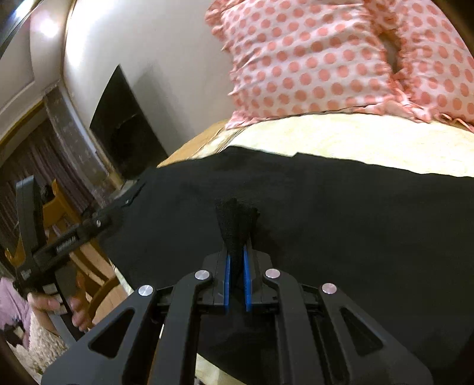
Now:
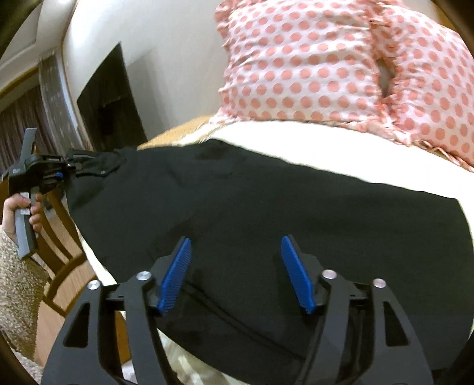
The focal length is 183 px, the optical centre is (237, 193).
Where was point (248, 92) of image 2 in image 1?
[259, 91]
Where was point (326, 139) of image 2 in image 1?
[346, 128]
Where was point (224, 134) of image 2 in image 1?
[242, 139]
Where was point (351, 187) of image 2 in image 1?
[380, 181]
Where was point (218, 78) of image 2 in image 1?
[225, 82]
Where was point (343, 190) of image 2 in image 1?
[373, 186]
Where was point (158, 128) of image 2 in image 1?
[177, 141]
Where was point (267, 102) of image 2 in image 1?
[280, 98]
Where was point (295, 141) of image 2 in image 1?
[316, 135]
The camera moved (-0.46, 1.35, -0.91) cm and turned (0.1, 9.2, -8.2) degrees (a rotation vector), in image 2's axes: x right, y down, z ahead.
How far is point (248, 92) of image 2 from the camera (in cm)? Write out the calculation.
In image 1: (259, 91)
Lens distortion: too large to triangulate
Estimated depth ≈ 42.1 cm
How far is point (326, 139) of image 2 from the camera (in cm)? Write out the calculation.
In image 1: (346, 128)
Lens distortion: too large to triangulate
Estimated depth ≈ 30.0 cm
